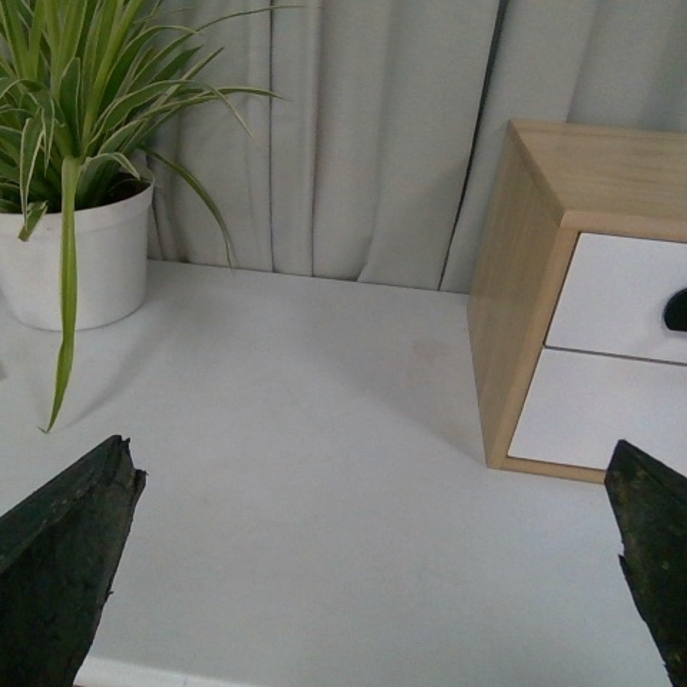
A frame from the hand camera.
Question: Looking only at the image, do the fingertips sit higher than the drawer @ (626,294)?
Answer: No.

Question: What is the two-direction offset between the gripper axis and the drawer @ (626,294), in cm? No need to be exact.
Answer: 18 centimetres right; 8 centimetres down.

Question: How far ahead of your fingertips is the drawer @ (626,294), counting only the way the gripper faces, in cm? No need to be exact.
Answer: 24 centimetres.

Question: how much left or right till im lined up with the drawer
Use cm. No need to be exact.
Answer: 18 centimetres right.

